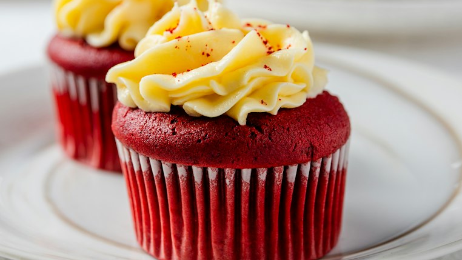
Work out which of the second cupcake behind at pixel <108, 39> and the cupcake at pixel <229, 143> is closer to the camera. the cupcake
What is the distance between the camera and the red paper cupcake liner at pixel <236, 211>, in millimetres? 444 millimetres
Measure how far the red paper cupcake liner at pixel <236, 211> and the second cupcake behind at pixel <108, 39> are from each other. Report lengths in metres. 0.100 metres
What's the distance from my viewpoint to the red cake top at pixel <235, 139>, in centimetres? 43.8 centimetres
